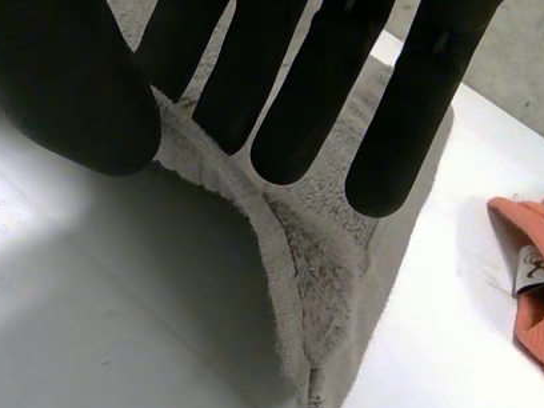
Less than 0.6 metres between the lens and the tag located at (531, 270)? (yes/no) -> yes
hey which is further back, the spot at (76, 211) or the spot at (0, 407) -> the spot at (76, 211)
quick q: the spot at (508, 70) under 1.1 metres from the cam? (yes/no) -> yes
Give me the depth of the spot at (59, 239). -> 0.152 metres
What depth would a depth sensor at the camera report for the spot at (355, 387)? -> 0.174 metres
The spot at (163, 347) — depth? -> 0.144 metres
How far into the scene is the spot at (114, 308), counting from the camera? -> 0.146 metres
what's the real distance the tag located at (531, 270) to the spot at (76, 211) -> 0.221 metres
